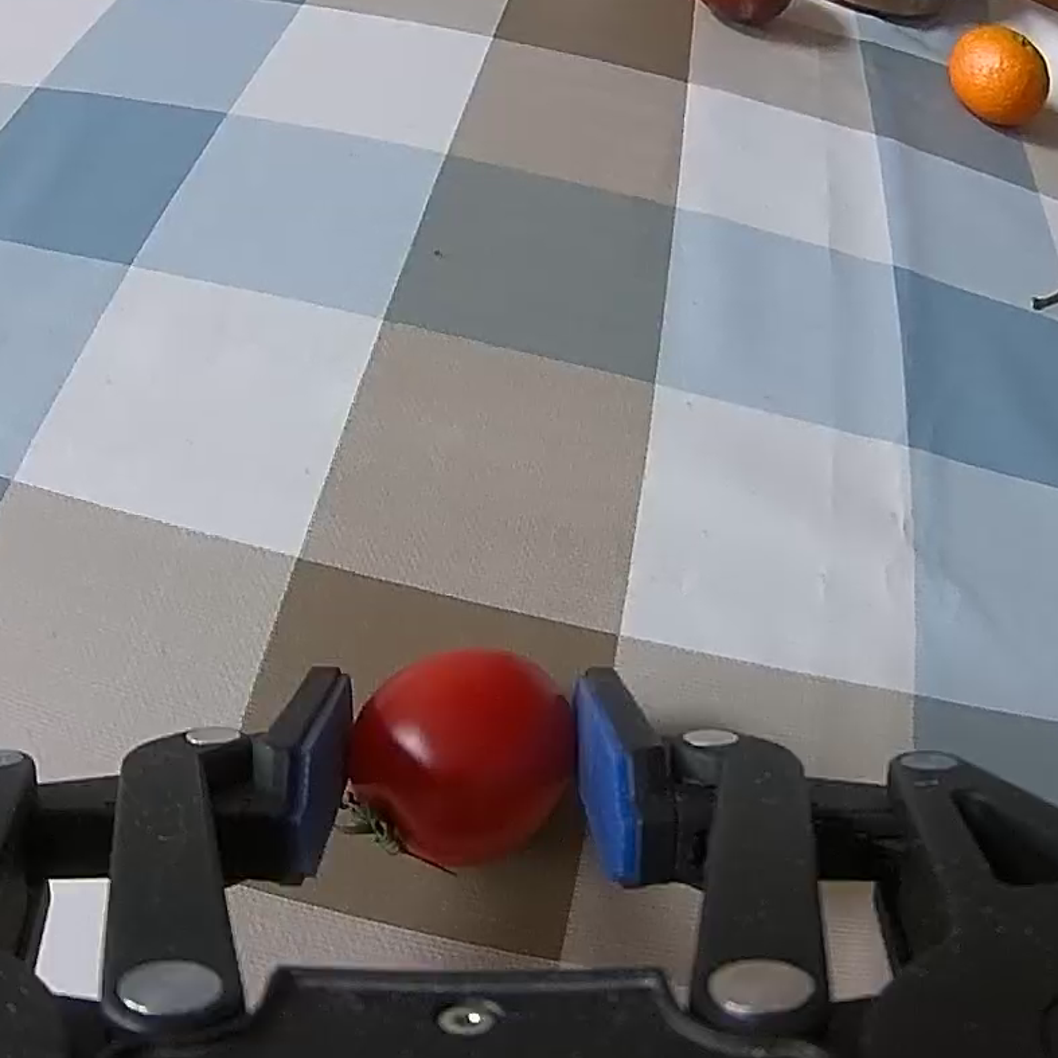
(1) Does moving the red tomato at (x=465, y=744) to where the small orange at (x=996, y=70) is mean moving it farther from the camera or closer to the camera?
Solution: farther
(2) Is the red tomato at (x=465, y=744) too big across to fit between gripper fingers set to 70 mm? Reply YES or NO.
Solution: NO
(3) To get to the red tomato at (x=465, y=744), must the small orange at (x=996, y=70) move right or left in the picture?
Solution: left
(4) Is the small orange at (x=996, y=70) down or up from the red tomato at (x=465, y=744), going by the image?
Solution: up
